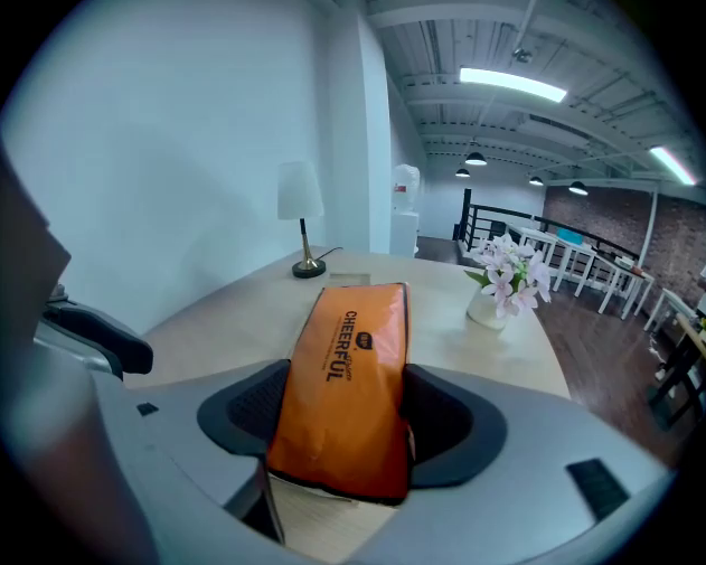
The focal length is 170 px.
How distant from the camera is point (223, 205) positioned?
49.0 centimetres

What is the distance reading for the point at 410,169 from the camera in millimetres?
1361

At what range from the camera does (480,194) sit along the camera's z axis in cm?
390.1

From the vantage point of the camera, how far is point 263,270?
26.47 inches

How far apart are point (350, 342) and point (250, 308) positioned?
43.9 centimetres

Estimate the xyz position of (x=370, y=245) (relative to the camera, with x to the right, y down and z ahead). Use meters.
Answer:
(0.125, -0.257, 1.151)

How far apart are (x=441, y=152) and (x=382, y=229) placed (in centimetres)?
488.8

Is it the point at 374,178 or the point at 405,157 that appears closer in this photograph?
the point at 374,178

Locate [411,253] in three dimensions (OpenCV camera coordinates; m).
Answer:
(0.603, -0.301, 1.682)

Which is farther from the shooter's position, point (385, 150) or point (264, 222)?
point (385, 150)

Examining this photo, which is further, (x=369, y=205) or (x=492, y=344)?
(x=369, y=205)

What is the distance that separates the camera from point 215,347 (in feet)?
0.984

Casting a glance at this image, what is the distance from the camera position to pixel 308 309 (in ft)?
1.401

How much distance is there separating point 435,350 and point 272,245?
76.1 centimetres

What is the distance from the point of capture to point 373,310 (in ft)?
0.404

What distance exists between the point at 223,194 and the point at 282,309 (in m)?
0.485

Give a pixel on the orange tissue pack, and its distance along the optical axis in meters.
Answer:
[347, 365], 0.098 meters

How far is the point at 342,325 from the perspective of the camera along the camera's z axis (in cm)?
11.7
